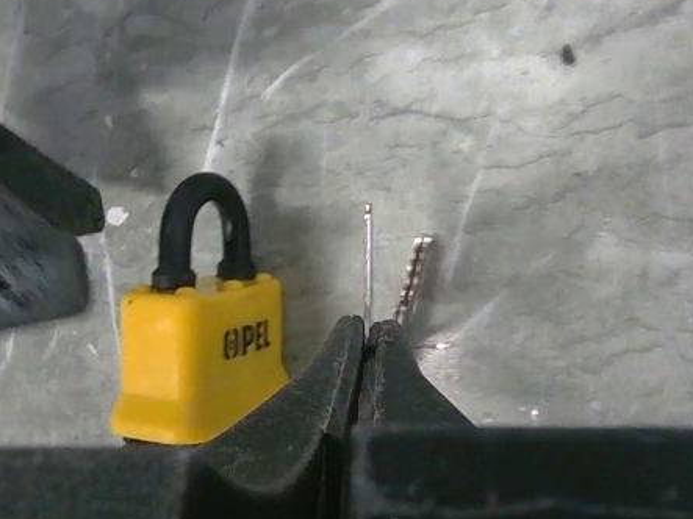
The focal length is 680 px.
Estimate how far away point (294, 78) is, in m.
0.181
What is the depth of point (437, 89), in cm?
16.9
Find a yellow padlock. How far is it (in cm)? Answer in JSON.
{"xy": [196, 354], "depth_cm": 15.3}
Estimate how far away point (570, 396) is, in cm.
17.0
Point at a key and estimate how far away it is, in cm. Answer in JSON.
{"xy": [368, 260], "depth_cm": 18.2}
